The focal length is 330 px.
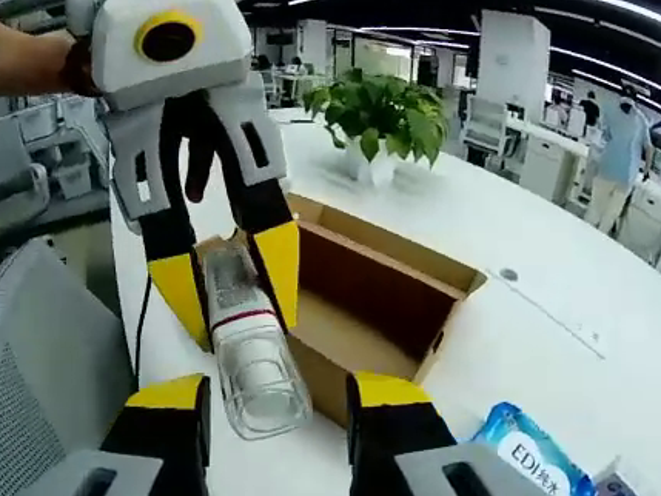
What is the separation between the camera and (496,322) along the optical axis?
17.17 inches

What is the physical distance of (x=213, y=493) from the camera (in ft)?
0.690

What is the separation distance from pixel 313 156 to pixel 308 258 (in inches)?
25.28

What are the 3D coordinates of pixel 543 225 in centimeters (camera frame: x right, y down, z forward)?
(58.0, -5.2, 74.2)

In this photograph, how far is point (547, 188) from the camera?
259.3 centimetres

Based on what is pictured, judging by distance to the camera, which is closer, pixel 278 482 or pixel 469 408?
pixel 278 482

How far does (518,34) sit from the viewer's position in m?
3.760

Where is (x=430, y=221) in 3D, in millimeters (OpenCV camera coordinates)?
(222, -57, 692)

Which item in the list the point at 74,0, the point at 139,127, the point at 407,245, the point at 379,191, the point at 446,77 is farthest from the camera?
the point at 446,77

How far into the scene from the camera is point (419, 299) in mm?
367

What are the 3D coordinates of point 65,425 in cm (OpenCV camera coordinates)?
(-22.2, 16.4, 18.1)

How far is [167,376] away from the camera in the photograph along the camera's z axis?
0.308 m

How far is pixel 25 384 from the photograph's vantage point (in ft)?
0.523

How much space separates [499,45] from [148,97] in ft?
19.427

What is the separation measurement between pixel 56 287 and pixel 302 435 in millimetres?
303

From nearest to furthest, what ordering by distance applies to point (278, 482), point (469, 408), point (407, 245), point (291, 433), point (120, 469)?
1. point (120, 469)
2. point (278, 482)
3. point (291, 433)
4. point (469, 408)
5. point (407, 245)

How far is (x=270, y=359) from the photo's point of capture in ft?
0.330

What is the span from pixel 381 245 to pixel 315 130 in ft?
3.135

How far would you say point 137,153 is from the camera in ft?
0.432

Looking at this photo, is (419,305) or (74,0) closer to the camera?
(74,0)

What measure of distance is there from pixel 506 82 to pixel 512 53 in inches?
21.08

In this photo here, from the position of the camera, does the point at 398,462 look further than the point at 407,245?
No

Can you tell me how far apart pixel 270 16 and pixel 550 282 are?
22.512 feet
